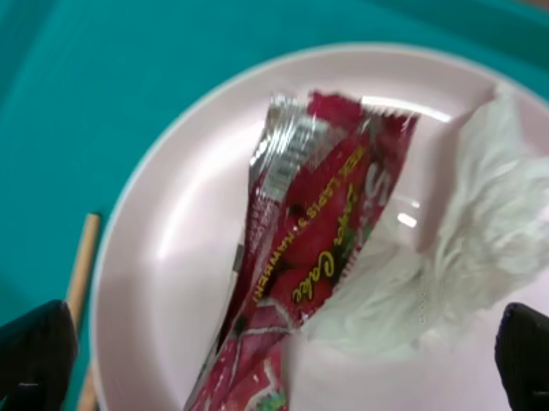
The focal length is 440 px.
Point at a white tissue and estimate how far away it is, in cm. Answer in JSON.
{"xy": [410, 296], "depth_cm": 16.0}
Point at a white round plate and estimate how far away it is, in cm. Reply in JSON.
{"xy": [165, 260], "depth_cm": 17.1}
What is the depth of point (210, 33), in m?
0.190
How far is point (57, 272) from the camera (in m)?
0.187
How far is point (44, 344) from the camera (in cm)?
8.4
